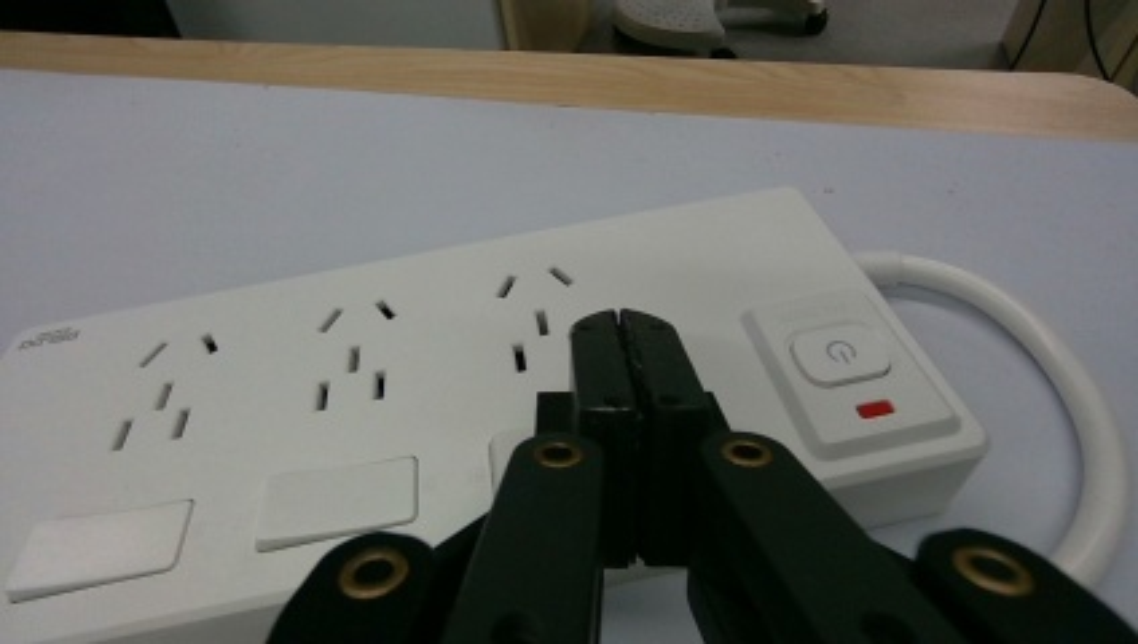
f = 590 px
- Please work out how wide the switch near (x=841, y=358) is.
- Approximately 19mm.
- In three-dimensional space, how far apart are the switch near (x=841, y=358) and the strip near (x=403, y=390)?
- Looks like 91mm.
